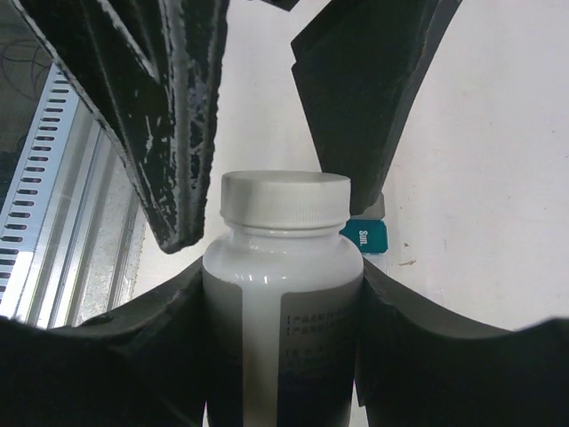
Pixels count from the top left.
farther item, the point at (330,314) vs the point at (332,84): the point at (332,84)
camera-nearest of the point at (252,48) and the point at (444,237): the point at (444,237)
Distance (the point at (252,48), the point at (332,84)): 28.1 centimetres
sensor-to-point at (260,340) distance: 9.2 centimetres
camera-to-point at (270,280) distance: 8.9 centimetres
